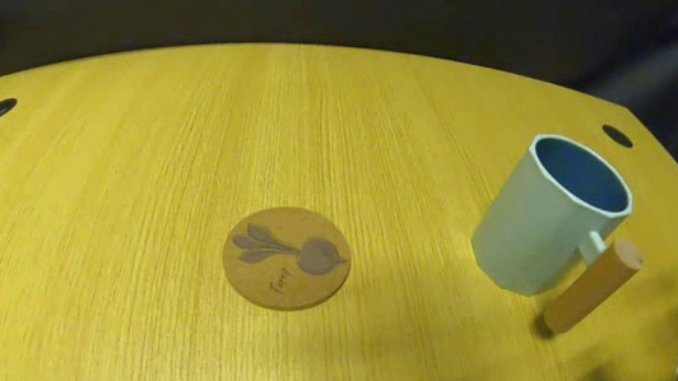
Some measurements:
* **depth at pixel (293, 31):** 49.5 centimetres
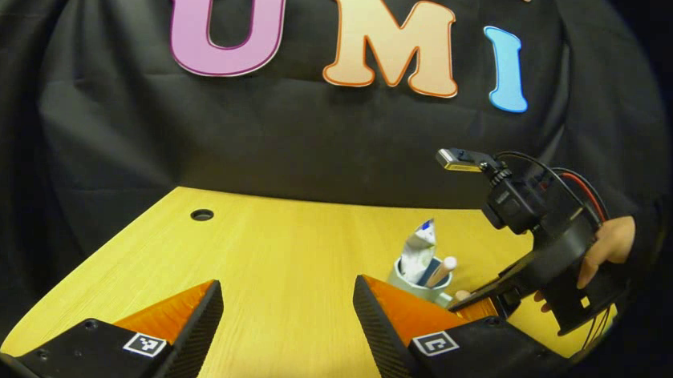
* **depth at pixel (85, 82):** 37.8 centimetres
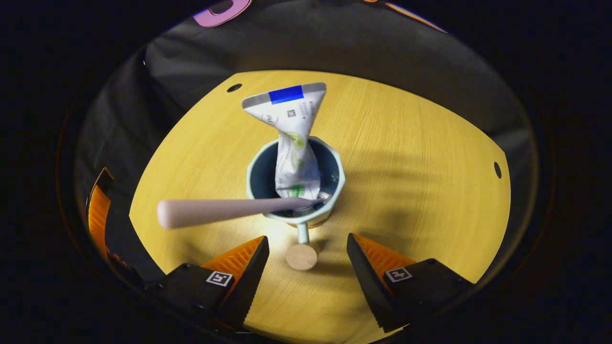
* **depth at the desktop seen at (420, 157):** 23.1 centimetres
